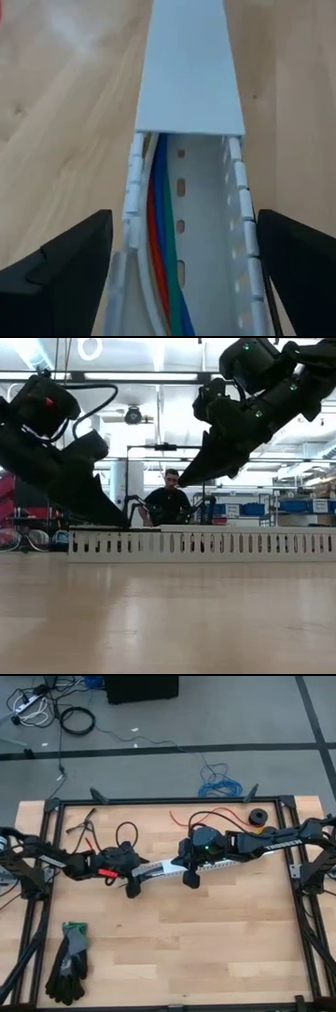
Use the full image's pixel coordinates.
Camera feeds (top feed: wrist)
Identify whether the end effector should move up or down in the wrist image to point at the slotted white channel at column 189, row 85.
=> Up from the camera's view.
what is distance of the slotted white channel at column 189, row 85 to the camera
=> 14.8cm.
